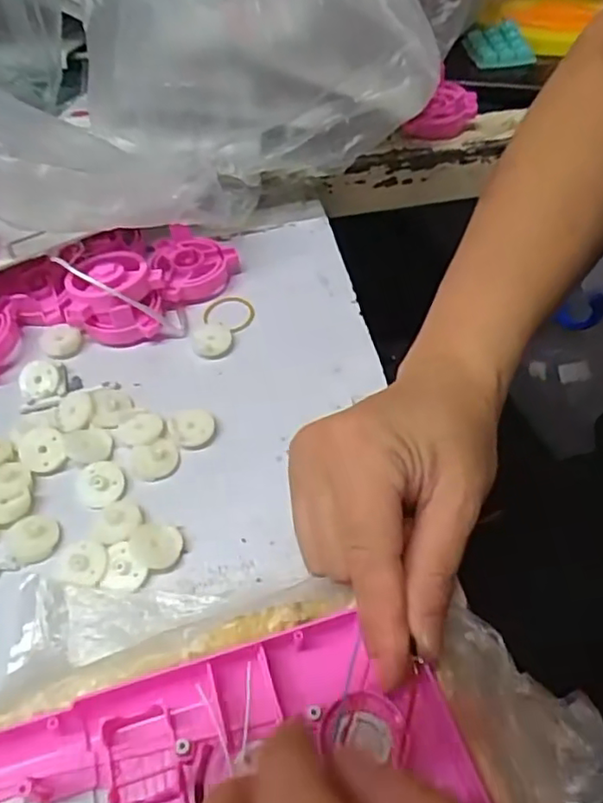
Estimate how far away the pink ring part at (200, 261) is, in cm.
40.4
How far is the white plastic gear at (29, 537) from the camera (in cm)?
29.6
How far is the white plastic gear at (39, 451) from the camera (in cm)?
32.5
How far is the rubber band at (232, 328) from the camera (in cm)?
38.8
